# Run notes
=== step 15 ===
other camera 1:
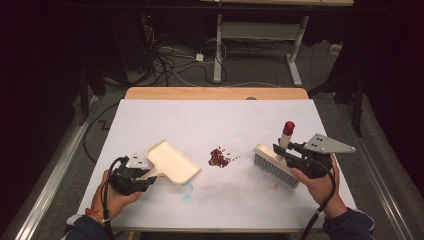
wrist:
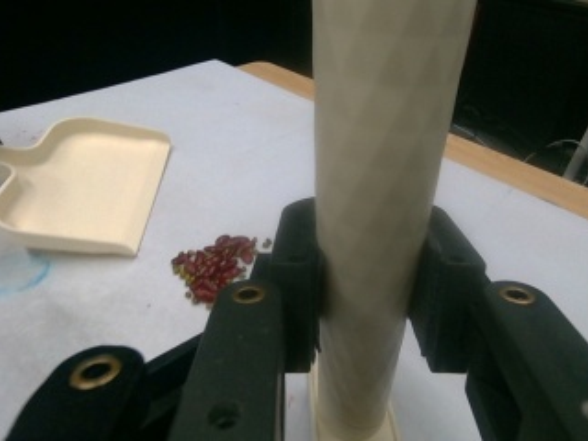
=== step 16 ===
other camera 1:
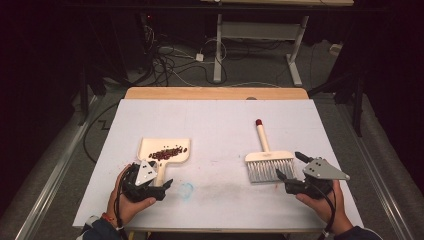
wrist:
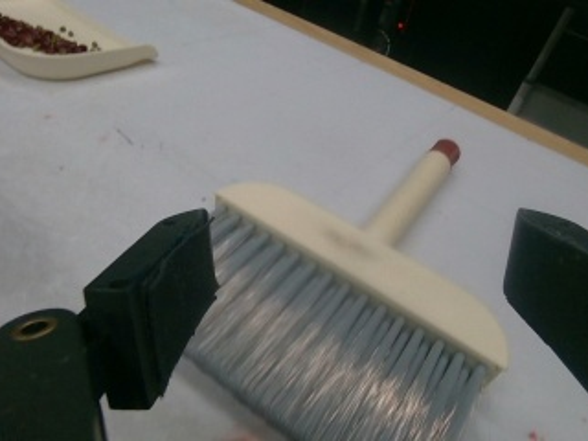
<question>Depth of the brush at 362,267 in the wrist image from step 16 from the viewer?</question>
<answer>~18.7 cm.</answer>
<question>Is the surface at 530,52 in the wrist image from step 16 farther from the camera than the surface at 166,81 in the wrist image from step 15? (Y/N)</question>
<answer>Y.</answer>
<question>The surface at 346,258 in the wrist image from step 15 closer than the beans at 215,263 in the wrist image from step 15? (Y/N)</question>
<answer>Y.</answer>
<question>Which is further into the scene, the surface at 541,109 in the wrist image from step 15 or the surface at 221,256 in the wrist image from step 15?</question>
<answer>The surface at 541,109 in the wrist image from step 15.</answer>
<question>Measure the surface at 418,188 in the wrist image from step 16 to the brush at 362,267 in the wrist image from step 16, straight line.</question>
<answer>~9.1 cm.</answer>
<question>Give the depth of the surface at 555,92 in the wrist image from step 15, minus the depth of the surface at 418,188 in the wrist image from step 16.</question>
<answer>123.3 cm.</answer>
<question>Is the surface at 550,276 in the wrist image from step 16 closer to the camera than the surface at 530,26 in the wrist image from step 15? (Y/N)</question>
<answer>Y.</answer>
